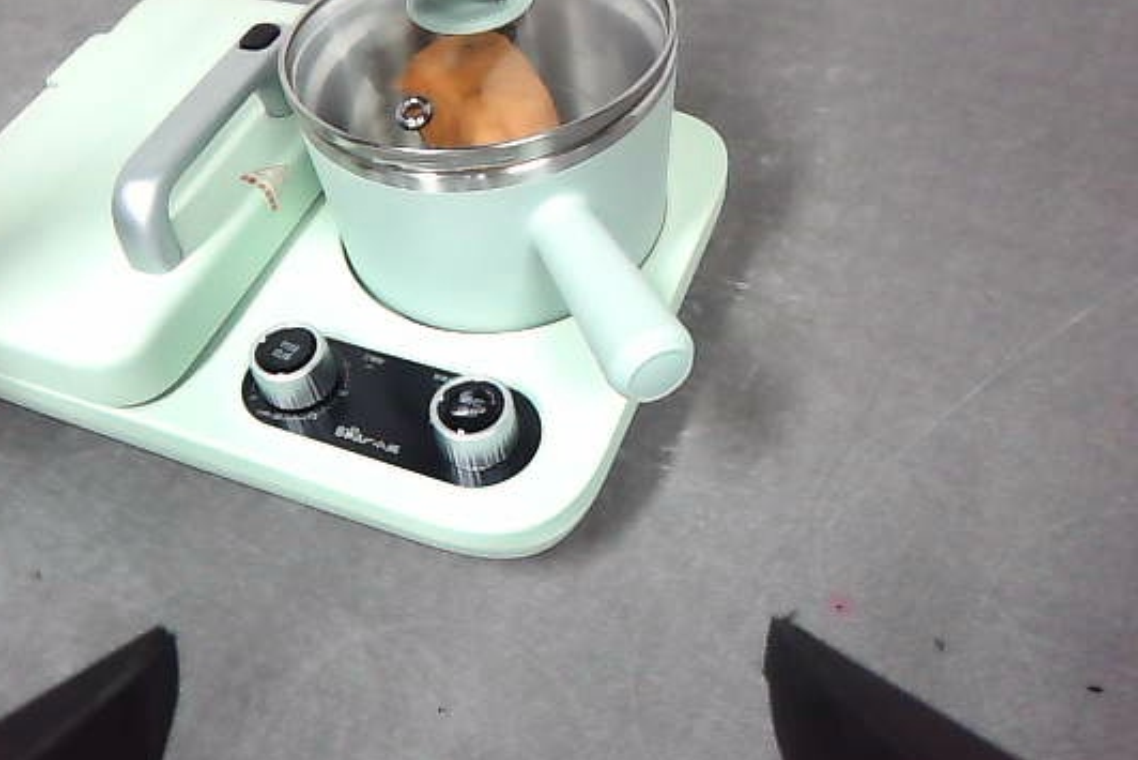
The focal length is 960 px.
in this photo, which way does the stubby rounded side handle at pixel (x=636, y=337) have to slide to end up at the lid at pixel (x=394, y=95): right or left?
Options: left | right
left
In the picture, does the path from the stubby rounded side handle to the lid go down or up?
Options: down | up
up
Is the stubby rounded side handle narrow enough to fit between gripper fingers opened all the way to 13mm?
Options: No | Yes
No
